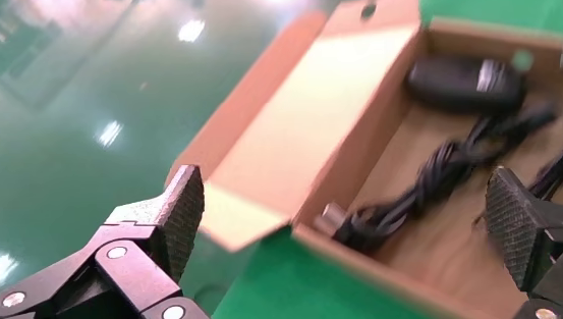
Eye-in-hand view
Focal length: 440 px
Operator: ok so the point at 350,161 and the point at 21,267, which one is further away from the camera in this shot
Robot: The point at 21,267
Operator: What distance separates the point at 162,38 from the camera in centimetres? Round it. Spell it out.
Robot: Two hundred centimetres
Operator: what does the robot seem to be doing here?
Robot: it looks like it's packing things into a box or taking them out, though the photo doesn't show which.
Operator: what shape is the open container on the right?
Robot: it's a rectangular box shape with a flap folded out to the side.
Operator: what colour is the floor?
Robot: the floor is a shiny green.
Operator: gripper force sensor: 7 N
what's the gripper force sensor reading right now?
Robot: the gripper force sensor reads 7 N.
